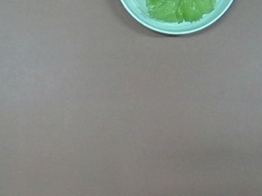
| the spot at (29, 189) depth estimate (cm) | 64 |
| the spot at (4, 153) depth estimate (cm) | 64 |
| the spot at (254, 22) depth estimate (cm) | 67 |
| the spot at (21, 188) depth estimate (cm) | 64 |
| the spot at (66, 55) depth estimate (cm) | 65 |
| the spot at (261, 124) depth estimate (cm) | 67 |
